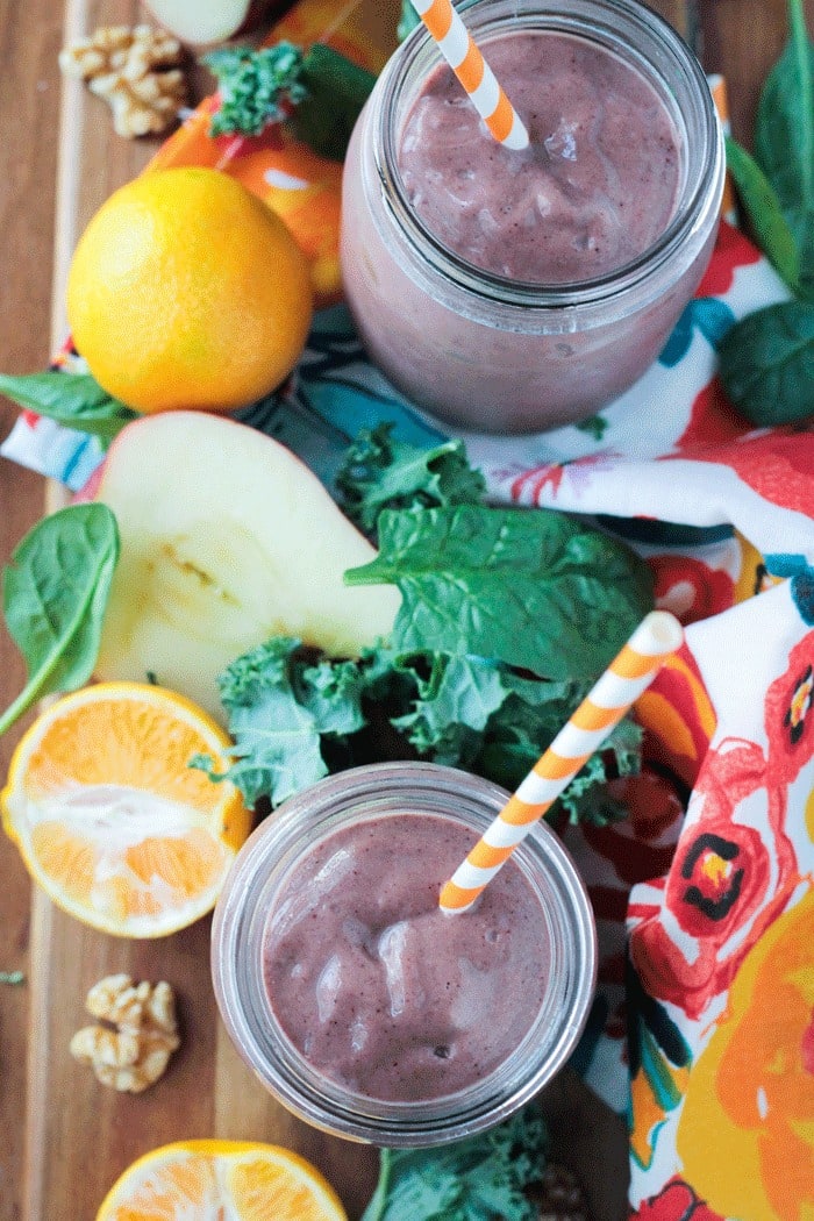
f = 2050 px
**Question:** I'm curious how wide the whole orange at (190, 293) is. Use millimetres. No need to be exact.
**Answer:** 63

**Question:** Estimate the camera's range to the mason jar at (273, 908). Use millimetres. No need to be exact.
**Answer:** 494

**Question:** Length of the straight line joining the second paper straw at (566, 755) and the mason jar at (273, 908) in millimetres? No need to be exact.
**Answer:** 117

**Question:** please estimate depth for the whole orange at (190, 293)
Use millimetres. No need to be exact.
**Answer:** 513

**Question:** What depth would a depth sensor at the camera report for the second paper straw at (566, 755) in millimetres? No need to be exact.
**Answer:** 406

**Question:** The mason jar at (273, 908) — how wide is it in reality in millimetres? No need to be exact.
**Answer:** 92

